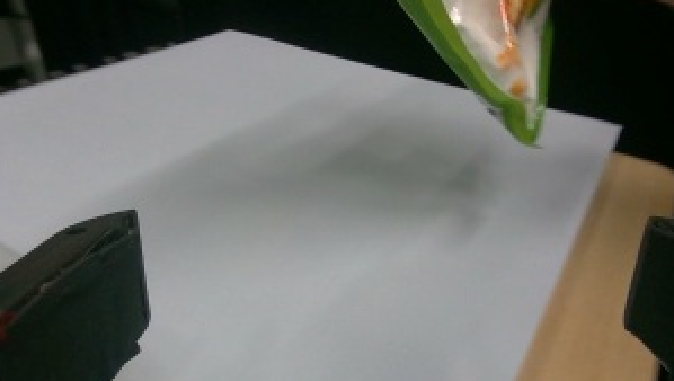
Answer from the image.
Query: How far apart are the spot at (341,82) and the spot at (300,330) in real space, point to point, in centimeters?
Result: 36.3 cm
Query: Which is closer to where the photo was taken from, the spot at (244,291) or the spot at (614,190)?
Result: The spot at (244,291)
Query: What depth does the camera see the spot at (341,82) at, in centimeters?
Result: 55.0 cm
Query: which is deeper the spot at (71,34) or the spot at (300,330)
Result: The spot at (71,34)
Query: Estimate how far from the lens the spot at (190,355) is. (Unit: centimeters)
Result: 22.5 cm
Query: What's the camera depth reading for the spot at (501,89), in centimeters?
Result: 26.4 cm
